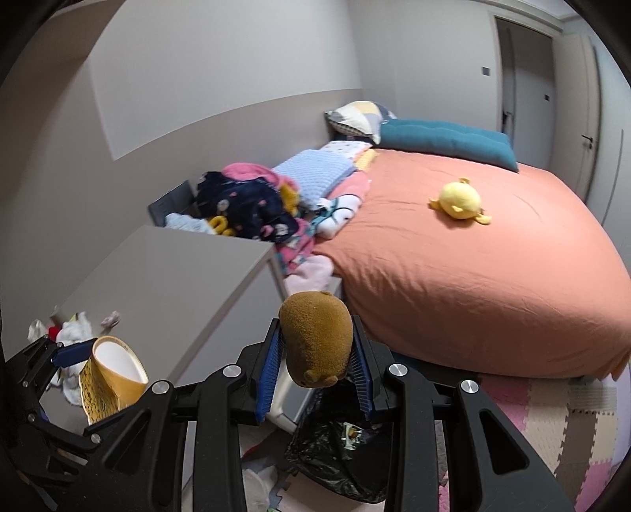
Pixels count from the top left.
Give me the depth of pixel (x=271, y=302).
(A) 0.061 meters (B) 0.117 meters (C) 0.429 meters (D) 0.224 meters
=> C
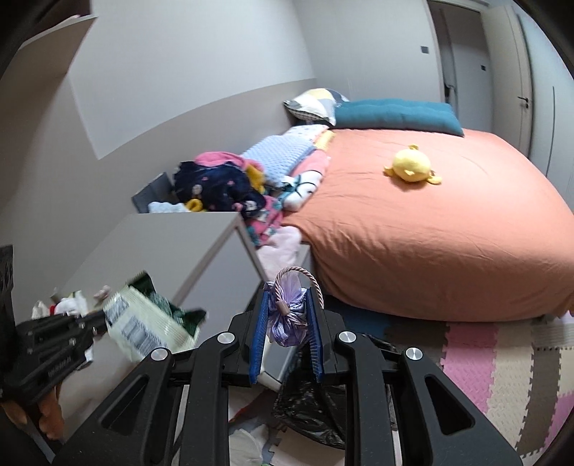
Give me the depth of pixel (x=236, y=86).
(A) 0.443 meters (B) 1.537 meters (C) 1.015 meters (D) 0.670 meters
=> C
